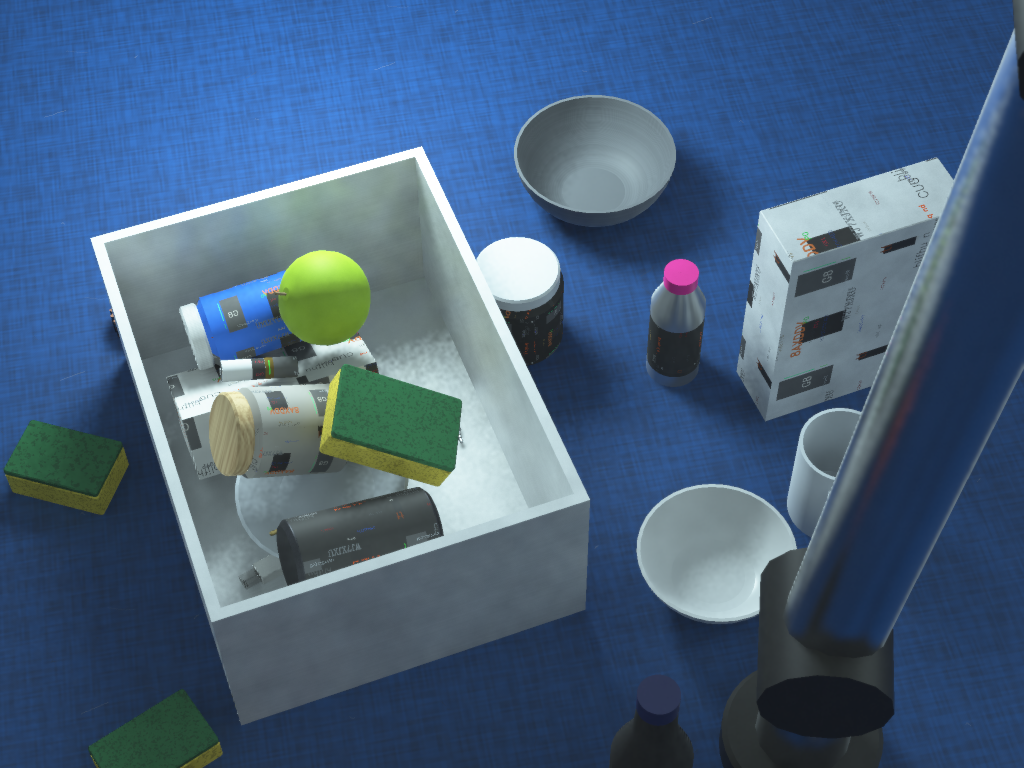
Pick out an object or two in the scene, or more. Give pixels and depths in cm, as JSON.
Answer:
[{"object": "box", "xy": [834, 285], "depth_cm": 153.5}, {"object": "bottle", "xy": [676, 326], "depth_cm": 161.8}]

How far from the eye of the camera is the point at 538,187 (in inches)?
71.48

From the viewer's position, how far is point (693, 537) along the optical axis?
1.58 metres

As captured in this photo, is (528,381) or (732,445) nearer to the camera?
(528,381)

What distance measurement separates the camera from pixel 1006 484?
162.2cm

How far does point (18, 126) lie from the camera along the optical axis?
189.7cm

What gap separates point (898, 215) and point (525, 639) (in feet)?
1.53

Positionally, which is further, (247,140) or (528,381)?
(247,140)

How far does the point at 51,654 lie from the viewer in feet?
5.03

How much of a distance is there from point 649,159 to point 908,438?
808 millimetres

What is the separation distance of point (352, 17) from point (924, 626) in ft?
2.98

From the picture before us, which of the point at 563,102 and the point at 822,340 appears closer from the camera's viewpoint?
the point at 822,340

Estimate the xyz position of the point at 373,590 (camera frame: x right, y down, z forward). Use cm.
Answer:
(-10.5, 15.7, 140.3)

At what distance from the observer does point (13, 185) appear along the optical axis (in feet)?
6.06

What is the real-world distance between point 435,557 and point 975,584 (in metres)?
0.48

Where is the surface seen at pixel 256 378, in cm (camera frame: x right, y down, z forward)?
(-21.8, -0.5, 157.3)

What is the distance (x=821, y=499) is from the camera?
1.54m

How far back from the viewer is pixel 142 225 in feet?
5.21
